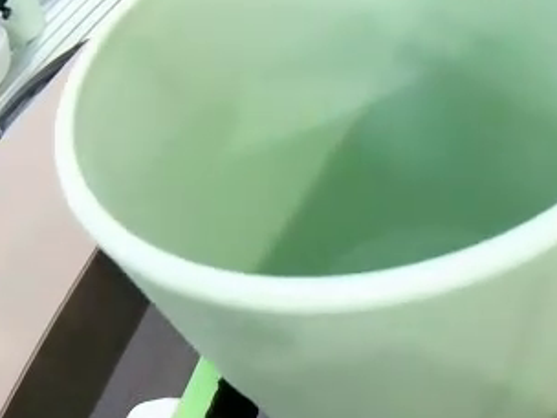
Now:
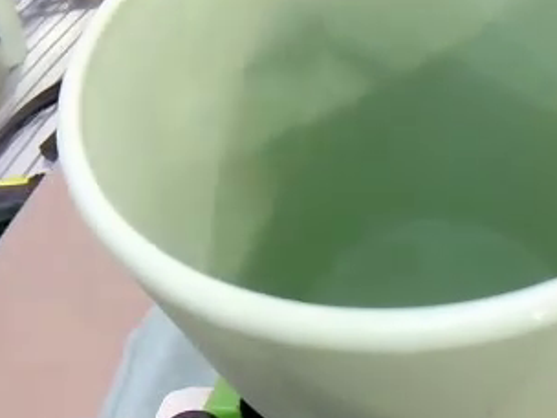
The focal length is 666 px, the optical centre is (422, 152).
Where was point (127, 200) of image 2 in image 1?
on the gripper
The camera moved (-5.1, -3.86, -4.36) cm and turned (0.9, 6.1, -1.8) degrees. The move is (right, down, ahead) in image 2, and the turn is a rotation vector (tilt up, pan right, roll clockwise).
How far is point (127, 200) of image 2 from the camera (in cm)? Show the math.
In image 1: it moves with the camera, so can't triangulate
Estimated depth: about 7.7 cm
